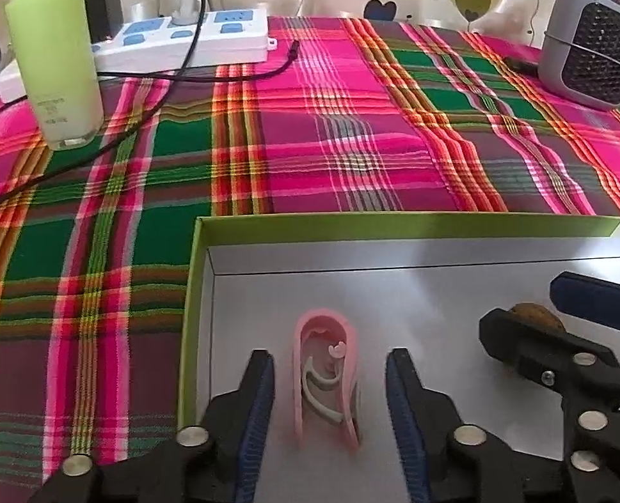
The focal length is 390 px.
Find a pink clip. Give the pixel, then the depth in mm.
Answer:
(326, 386), 122 mm

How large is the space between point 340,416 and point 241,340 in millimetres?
49

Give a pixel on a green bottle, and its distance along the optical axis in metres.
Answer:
(54,38), 0.161 metres

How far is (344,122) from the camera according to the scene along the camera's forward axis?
0.239 meters

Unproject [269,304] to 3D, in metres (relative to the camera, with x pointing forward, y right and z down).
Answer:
(0.156, -0.016, 0.021)

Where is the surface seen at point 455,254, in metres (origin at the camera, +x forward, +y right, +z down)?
(0.166, 0.064, 0.001)

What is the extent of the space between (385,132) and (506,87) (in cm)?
17.2

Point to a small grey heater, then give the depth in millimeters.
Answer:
(595, 41), 260 millimeters

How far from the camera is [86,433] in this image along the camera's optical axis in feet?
0.386

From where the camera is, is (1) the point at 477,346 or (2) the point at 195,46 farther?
(2) the point at 195,46

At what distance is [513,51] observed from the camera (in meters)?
0.382

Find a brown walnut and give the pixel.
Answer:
(537, 316)

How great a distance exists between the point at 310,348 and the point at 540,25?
21.35 inches

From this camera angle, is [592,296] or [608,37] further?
[608,37]

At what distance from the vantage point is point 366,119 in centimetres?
24.5

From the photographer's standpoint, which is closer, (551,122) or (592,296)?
(592,296)

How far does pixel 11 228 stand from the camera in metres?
0.173

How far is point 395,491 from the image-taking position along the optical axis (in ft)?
0.371

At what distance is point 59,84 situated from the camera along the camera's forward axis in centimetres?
18.2

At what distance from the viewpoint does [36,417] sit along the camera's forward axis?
0.118 meters

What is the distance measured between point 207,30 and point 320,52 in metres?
0.098
